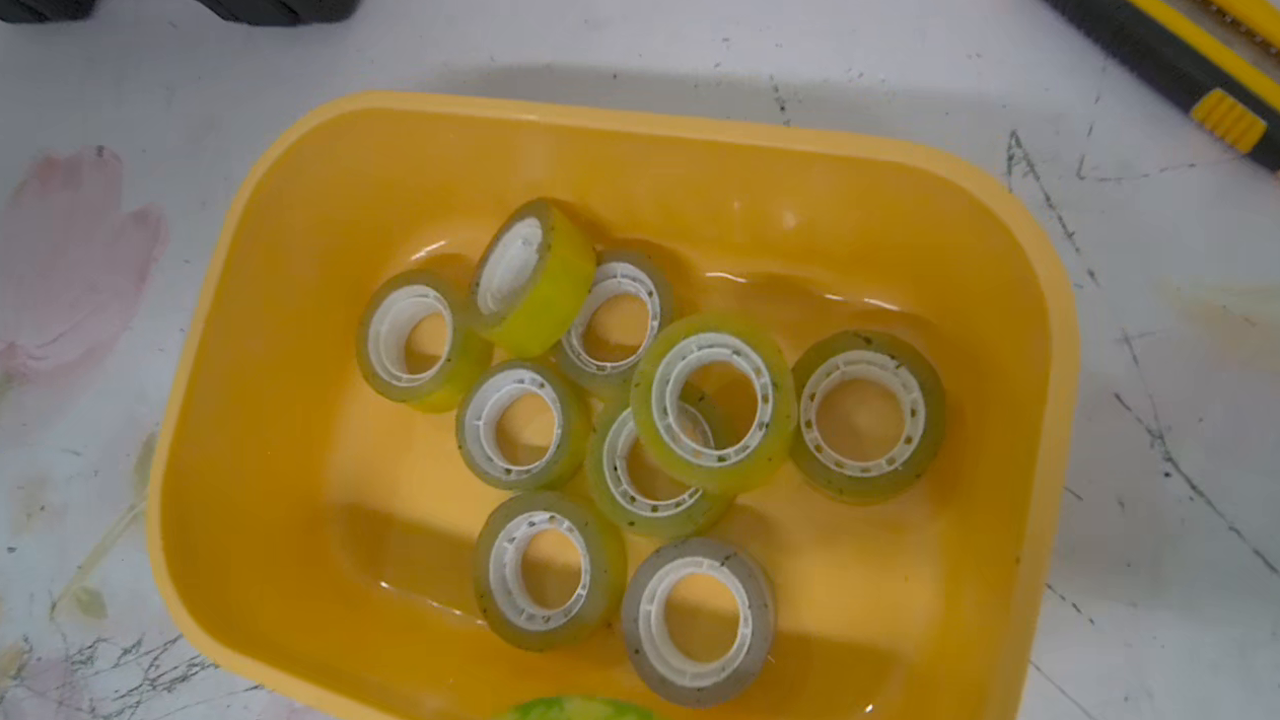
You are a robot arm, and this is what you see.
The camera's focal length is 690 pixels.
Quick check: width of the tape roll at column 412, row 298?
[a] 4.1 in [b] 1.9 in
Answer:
b
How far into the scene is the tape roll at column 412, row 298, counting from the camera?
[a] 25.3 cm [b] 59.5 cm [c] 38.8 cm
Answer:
a
